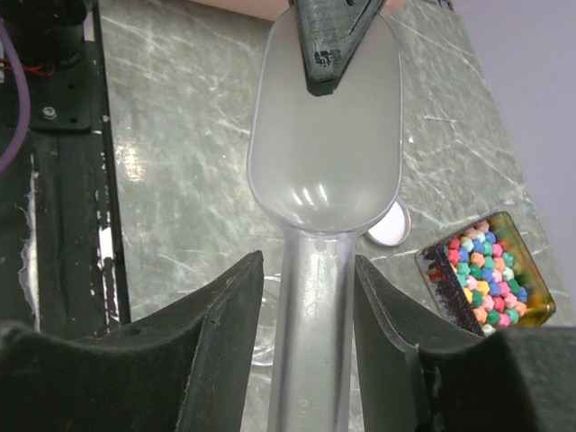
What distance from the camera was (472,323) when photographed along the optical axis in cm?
48.2

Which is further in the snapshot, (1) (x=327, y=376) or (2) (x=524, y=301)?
(2) (x=524, y=301)

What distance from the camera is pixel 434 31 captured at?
75.5 centimetres

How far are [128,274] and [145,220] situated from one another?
0.057 meters

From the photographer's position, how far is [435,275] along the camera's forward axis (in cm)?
51.8

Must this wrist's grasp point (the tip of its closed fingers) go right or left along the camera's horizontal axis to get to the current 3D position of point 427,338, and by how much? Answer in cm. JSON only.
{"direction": "right", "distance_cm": 1.9}

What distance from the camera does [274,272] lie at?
0.449 meters

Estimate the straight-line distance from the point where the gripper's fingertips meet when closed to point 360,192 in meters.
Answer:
0.035

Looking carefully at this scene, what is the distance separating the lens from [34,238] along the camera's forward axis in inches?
14.39

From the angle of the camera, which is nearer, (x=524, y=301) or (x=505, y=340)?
(x=505, y=340)

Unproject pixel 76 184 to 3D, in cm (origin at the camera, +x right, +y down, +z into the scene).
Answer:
(-20.6, -3.1, 39.6)

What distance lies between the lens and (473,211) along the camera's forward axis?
62.5 centimetres

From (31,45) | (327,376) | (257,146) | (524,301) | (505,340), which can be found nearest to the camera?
(505,340)

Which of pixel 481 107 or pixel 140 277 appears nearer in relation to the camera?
pixel 140 277

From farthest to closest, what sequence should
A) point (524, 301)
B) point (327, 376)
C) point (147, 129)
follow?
point (524, 301)
point (147, 129)
point (327, 376)

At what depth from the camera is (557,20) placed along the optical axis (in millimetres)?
649

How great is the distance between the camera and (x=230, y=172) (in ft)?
1.540

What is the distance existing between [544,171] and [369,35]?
26.74 inches

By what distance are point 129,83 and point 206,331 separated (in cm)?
44.6

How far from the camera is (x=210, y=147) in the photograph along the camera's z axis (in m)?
0.469

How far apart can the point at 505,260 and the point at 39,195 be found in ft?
2.030

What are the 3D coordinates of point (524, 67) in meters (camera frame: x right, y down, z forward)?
(0.453, -0.284, 0.707)

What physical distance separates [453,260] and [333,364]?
0.472m

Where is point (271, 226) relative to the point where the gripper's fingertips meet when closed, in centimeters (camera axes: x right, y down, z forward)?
(-2.5, -0.6, 31.9)

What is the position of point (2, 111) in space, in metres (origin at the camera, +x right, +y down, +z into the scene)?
(-0.270, -0.099, 0.389)

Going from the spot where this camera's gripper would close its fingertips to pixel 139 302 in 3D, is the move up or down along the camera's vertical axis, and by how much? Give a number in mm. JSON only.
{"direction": "down", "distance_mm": 65}

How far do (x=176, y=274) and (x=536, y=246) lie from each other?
2.027 feet
